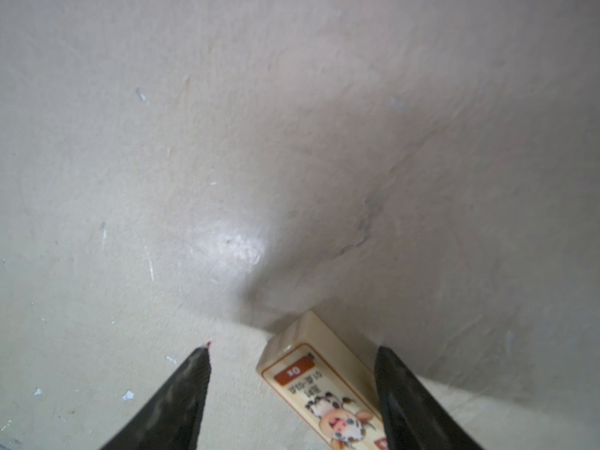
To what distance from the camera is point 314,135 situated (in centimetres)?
8.1

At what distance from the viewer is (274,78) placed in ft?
0.257

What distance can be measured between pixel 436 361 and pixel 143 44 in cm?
14.8

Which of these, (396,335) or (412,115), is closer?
(412,115)

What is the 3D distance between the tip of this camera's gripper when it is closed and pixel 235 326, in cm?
3.1

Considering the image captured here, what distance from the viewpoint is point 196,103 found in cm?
8.5

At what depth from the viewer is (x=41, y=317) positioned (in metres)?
0.141

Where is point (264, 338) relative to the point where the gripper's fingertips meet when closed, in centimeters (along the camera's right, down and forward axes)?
(-1.2, -0.3, 1.6)

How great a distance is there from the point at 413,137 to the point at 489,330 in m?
0.067

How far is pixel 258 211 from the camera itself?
0.305 feet

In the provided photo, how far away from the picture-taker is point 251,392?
0.123m

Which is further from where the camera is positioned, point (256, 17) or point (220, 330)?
point (220, 330)

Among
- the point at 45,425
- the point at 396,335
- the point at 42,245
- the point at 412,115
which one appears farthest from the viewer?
the point at 45,425

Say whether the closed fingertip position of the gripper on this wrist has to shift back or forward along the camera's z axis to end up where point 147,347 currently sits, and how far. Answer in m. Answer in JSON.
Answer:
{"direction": "forward", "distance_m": 0.034}

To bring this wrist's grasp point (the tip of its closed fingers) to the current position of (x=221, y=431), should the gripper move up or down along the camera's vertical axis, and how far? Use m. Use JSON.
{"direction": "down", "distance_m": 0.055}

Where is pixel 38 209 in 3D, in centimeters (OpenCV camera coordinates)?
(-12.4, -0.7, 11.6)

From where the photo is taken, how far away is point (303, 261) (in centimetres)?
9.6

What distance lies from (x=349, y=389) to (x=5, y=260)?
0.185m

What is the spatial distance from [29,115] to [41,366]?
147 millimetres

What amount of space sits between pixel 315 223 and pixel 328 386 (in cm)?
5.5

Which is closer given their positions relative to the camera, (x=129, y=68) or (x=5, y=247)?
(x=129, y=68)

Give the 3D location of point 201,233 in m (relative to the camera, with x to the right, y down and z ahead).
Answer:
(-0.040, 0.003, 0.101)

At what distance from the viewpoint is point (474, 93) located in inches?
2.73

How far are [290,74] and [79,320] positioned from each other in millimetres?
159

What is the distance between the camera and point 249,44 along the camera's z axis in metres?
0.077

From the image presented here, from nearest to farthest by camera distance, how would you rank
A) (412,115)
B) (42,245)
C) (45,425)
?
(412,115) < (42,245) < (45,425)

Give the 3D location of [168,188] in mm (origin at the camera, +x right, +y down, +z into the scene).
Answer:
(-52, -14, 98)
